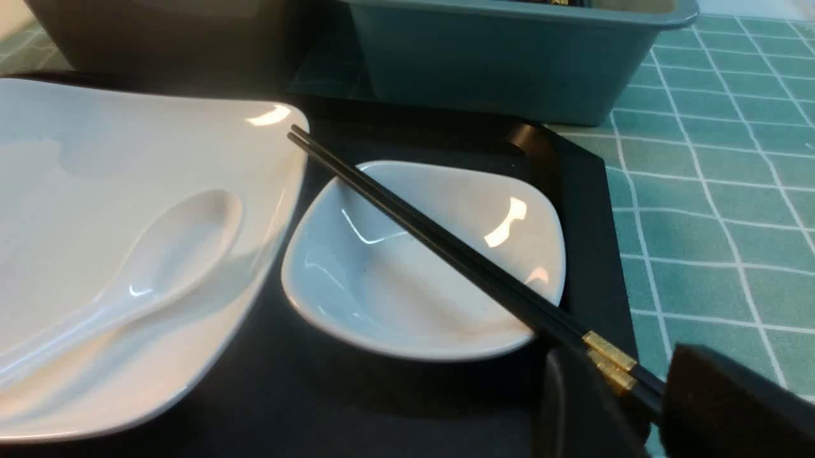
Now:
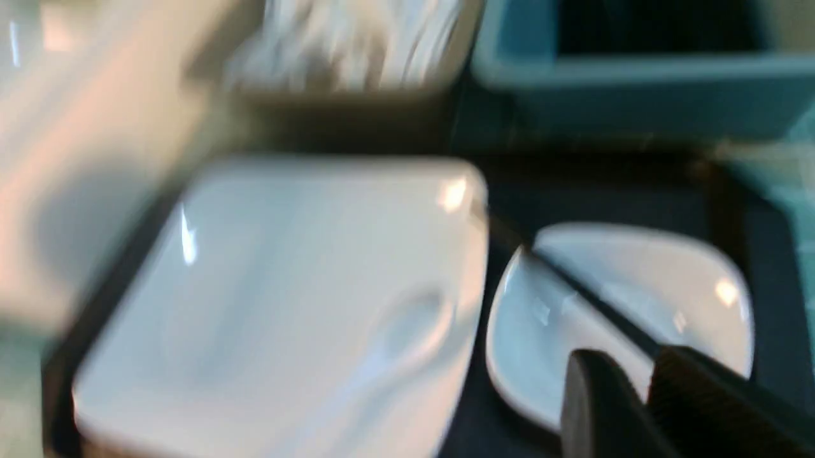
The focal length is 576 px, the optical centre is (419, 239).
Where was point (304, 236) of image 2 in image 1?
[79, 158]
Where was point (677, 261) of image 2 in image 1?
[496, 192]
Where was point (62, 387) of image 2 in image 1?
out of view
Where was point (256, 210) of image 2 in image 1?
[24, 129]
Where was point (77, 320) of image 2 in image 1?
out of view
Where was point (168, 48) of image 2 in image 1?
out of view
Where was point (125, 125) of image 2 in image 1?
out of view
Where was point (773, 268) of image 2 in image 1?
[586, 204]
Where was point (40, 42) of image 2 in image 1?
out of view
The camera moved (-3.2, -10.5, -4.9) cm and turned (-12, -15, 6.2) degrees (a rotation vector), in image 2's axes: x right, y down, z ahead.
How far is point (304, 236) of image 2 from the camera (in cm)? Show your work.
In image 1: (79, 158)
Lens distortion: small
Corrected for the turn = (79, 158) rotated by (12, 15, -6.2) degrees = (237, 73)
Shift in y = 73 - 236 = -163 px
Pixels from centre = 73 - 239 = -166 px
Depth = (focal length · move down - pixels from centre · move ahead) / shift = (576 · (-10.5) - (-166) · (-4.9)) / (-163) = (-6048 - 813.4) / (-163) = -6861.4 / (-163) = 42.1 cm
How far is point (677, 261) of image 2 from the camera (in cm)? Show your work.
In image 1: (496, 192)
Lens distortion: small
Corrected for the turn = (496, 192) rotated by (12, 15, -6.2) degrees = (653, 40)
Shift in y = 40 - 261 = -221 px
Pixels from centre = 40 - 239 = -199 px
Depth = (focal length · move down - pixels from centre · move ahead) / shift = (576 · (-10.5) - (-199) · (-4.9)) / (-221) = (-6048 - 975.1) / (-221) = -7023.1 / (-221) = 31.8 cm
